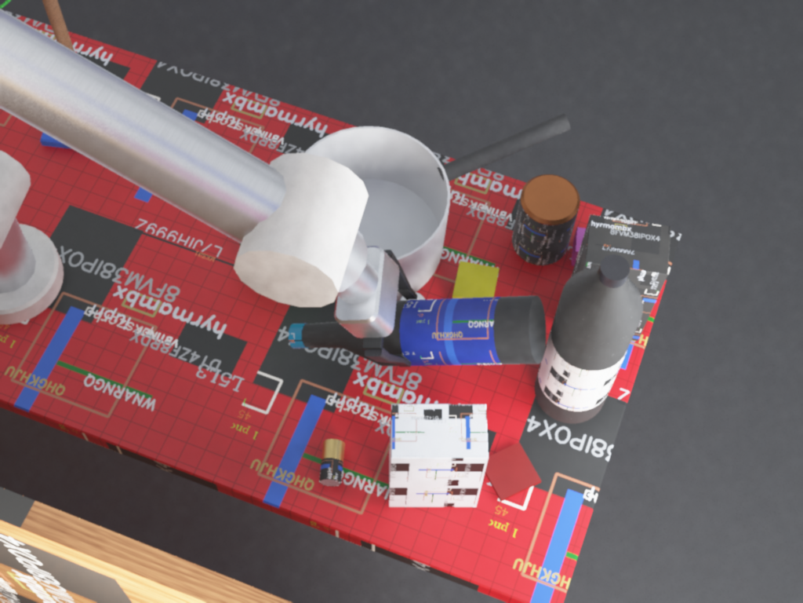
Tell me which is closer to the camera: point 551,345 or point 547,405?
point 551,345

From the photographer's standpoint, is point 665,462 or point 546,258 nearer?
point 546,258

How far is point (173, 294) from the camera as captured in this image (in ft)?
5.05

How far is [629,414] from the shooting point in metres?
2.13

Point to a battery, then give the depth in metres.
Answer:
(332, 462), 1.412 metres

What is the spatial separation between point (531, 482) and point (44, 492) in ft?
3.21

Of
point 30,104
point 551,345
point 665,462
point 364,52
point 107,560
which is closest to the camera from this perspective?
point 107,560

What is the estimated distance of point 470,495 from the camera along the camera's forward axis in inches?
54.25

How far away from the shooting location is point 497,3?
8.380ft

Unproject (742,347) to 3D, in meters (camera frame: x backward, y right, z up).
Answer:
(-2.193, 0.619, -0.083)

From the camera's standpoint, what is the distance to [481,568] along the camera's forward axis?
1.39 m

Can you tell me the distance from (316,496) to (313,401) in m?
0.12

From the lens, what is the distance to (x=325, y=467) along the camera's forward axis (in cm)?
141.1

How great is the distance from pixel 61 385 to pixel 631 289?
703mm

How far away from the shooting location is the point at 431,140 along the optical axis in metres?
2.39

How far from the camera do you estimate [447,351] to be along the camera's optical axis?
134.7cm

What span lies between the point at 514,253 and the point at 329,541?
0.69 m

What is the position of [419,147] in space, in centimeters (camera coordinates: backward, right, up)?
(-152.0, 2.3, 19.4)

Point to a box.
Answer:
(437, 454)
